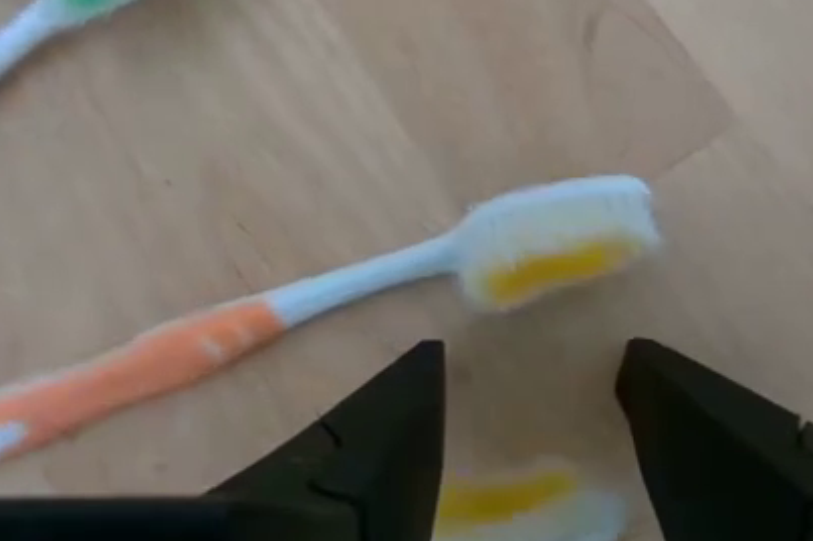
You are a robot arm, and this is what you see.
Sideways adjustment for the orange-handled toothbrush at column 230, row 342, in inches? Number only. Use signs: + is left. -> 1.9
